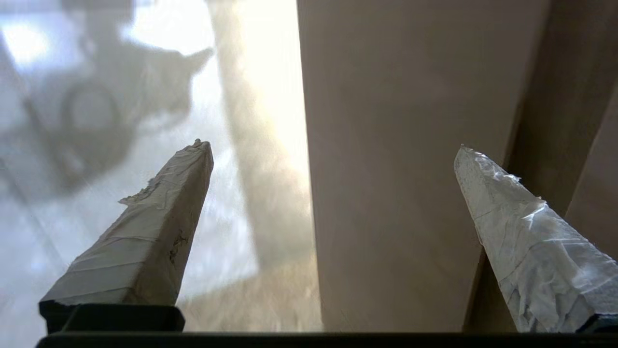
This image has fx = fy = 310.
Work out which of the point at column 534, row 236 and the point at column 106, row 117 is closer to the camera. point at column 534, row 236
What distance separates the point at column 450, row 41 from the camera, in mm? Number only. 165
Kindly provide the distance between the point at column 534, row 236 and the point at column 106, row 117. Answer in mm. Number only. 601
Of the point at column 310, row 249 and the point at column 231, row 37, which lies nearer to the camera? point at column 231, row 37
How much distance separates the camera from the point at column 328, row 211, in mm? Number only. 395
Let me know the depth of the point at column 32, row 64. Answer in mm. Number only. 447
